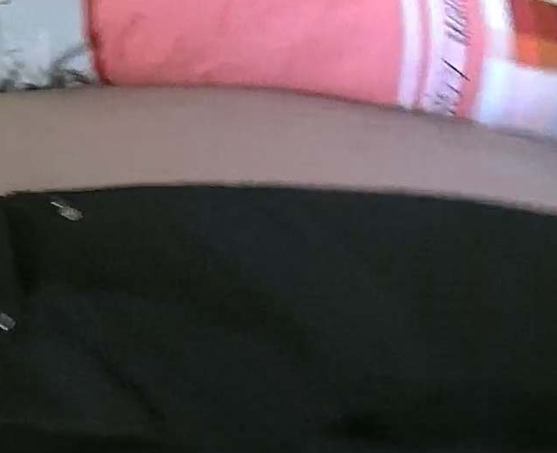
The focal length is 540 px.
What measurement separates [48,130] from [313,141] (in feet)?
0.763

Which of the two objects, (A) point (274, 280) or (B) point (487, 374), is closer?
(B) point (487, 374)

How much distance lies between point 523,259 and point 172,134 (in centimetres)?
29.5

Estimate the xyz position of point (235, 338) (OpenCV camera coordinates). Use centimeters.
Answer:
(-2.1, 5.6, 26.3)

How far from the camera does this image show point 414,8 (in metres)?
0.450

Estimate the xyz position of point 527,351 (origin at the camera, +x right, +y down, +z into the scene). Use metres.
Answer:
(0.150, 0.067, 0.289)

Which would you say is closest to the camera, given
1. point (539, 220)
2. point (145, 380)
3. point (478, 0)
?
point (145, 380)

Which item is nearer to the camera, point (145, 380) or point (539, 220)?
point (145, 380)

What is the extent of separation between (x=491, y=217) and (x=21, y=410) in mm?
348

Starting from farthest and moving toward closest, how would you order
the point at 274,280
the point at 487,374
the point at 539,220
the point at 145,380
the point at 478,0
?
the point at 478,0
the point at 539,220
the point at 274,280
the point at 487,374
the point at 145,380

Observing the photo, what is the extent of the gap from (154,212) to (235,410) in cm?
16.2

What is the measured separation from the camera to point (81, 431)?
0.219m

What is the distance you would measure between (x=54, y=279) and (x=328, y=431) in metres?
0.180

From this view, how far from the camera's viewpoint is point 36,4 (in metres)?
0.484

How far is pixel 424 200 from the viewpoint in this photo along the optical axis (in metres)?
0.398

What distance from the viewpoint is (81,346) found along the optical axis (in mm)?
252

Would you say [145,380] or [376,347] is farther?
[376,347]

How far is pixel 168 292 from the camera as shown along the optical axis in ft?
0.972

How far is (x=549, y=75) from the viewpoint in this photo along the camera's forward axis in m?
0.452

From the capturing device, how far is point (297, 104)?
501 millimetres

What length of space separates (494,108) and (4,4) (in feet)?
1.677

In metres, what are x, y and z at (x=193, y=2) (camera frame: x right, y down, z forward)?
(-0.072, -0.212, 0.464)

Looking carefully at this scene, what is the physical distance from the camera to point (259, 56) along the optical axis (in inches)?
19.07
